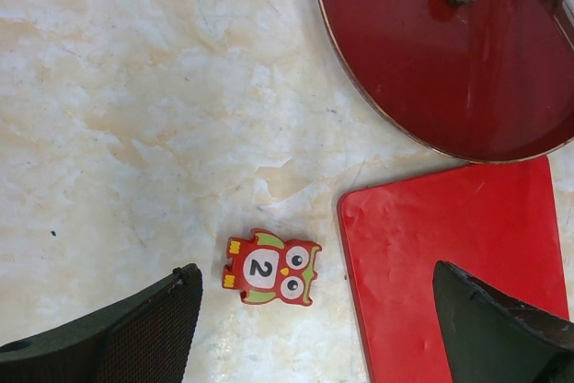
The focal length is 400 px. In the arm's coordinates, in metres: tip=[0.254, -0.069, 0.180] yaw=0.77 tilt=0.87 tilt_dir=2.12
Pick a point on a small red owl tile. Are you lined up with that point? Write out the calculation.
Small red owl tile: at (271, 268)
Where the gripper would land, going straight down: (268, 241)
Offset right in the picture ~ 0.003 m
Offset up in the picture ~ -0.020 m
Picture right, in the arm's axes = (cos(yaw), sin(yaw)) = (cos(0.77), sin(0.77)) = (0.718, 0.696)
Picture up, in the arm's axes = (-sin(yaw), cos(yaw)) = (-0.696, 0.718)
Move = offset right * picture right + offset up * picture up = 0.003 * (0.718, 0.696) + (-0.020) * (-0.696, 0.718) = (0.016, -0.012) m
New position = tip + move = (0.254, -0.069) + (0.016, -0.012) = (0.270, -0.081) m
Length of the move = sqrt(0.016**2 + (-0.012)**2) = 0.02000 m
Lined up (within 0.02 m)? 0.02000 >= 0.02, so no
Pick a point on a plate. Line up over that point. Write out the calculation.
Plate: at (472, 83)
Where the gripper would land, going straight down: (268, 241)
Offset right in the picture ~ 0.176 m
Offset up in the picture ~ 0.131 m
Picture right, in the arm's axes = (cos(yaw), sin(yaw)) = (cos(0.77), sin(0.77)) = (0.718, 0.696)
Picture up, in the arm's axes = (-sin(yaw), cos(yaw)) = (-0.696, 0.718)
Move = offset right * picture right + offset up * picture up = 0.176 * (0.718, 0.696) + 0.131 * (-0.696, 0.718) = (0.035, 0.217) m
New position = tip + move = (0.254, -0.069) + (0.035, 0.217) = (0.289, 0.148) m
Length of the move = sqrt(0.035**2 + 0.217**2) = 0.220 m
Lined up to begin with (within 0.02 m)? 0.220 >= 0.02, so no
